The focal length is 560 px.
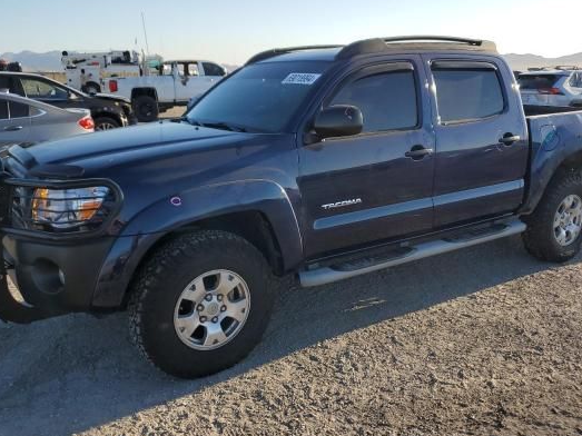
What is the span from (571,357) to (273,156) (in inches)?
89.0

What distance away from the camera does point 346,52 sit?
3849 millimetres

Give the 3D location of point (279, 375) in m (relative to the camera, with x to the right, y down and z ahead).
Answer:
(-0.07, 0.94, 3.36)

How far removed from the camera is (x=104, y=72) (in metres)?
26.1

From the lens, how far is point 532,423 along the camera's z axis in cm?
288

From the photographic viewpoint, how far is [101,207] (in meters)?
2.93

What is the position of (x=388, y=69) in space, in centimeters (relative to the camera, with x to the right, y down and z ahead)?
(70, -107, 397)

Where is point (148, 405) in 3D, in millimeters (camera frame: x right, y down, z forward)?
(-780, 1026, 3097)

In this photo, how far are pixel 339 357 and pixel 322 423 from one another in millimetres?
689

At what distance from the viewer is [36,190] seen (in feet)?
9.88

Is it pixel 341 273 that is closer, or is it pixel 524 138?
pixel 341 273

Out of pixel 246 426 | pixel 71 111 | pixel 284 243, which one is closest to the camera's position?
pixel 246 426

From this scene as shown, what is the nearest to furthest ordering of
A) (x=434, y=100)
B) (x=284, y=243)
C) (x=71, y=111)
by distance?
(x=284, y=243), (x=434, y=100), (x=71, y=111)

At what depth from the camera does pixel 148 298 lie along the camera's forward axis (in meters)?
3.04

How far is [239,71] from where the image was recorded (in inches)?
185

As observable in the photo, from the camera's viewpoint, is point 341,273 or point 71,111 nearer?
point 341,273

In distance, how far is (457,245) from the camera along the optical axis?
14.2 feet

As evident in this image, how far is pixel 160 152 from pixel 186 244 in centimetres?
55

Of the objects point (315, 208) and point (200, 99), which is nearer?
point (315, 208)

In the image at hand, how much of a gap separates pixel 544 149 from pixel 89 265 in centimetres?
385

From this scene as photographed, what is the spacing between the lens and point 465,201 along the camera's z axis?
4.37 metres

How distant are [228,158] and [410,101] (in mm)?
1550

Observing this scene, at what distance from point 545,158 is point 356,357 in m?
2.60
